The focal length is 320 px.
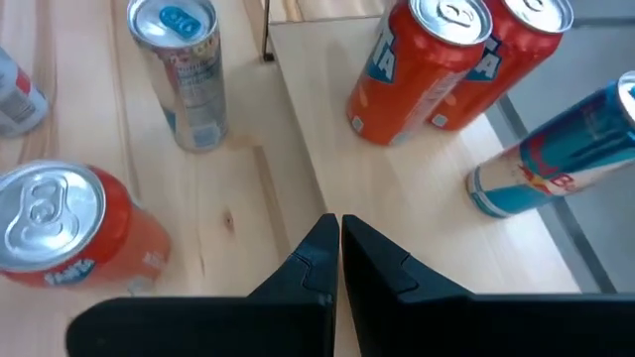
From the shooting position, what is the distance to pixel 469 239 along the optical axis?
272 millimetres

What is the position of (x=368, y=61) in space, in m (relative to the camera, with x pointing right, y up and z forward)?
(0.039, 0.083, 0.238)

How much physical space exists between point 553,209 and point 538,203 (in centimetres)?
145.3

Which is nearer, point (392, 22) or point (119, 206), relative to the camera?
point (119, 206)

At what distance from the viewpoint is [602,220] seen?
1.420 m

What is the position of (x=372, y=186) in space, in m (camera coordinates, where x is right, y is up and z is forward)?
(0.048, -0.010, 0.275)

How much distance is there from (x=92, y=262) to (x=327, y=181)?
16.8 cm

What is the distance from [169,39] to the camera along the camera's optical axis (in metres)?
0.189

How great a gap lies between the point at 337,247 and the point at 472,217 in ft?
0.793

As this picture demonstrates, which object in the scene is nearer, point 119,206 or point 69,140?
point 119,206

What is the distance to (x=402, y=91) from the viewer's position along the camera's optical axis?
0.223m

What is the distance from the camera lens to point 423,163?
0.963 ft

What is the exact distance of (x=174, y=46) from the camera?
18.8 cm

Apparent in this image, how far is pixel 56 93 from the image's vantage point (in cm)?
30.1

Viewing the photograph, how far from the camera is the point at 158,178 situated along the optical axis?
288mm

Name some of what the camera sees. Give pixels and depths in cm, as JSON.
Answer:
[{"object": "blue can", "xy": [556, 158], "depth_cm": 20.8}]

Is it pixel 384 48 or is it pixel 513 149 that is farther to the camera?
pixel 513 149

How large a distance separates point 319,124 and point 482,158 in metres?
0.161
